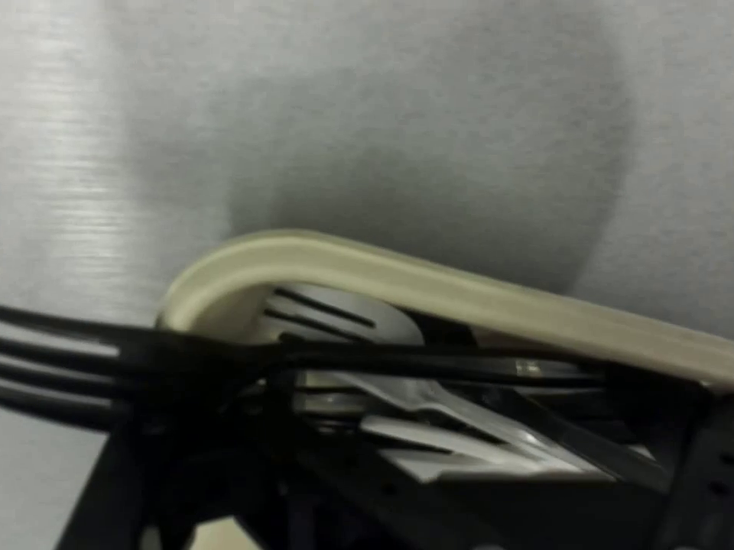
From the viewpoint of this photo, the overlying black fork seen at (345, 357) is 5.4 inches away.
The picture puts the point at (654, 472) at a depth of 5.7 inches.
The camera is separated from the point at (612, 504) by 3.6 inches.
Looking at the point at (599, 512) and the point at (228, 263), the one further back is the point at (228, 263).
